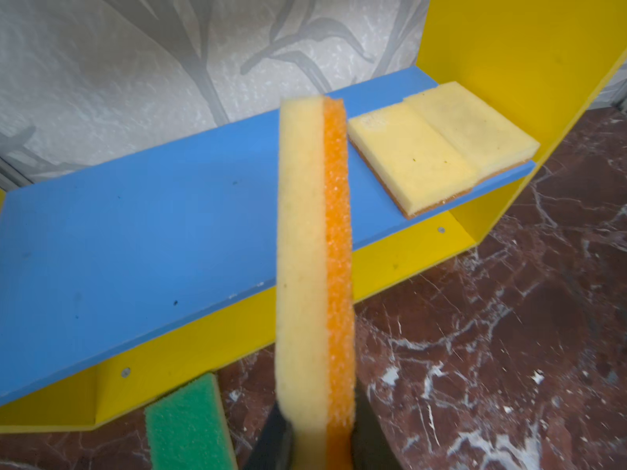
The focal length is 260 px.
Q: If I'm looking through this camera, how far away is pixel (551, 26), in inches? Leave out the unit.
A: 8.0
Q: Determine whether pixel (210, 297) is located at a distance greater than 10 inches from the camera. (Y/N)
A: N
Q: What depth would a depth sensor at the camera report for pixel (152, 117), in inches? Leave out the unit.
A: 18.0
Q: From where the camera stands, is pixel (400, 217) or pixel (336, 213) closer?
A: pixel (336, 213)
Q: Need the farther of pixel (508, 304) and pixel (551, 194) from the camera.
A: pixel (551, 194)
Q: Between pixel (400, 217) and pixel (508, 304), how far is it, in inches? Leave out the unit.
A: 8.4
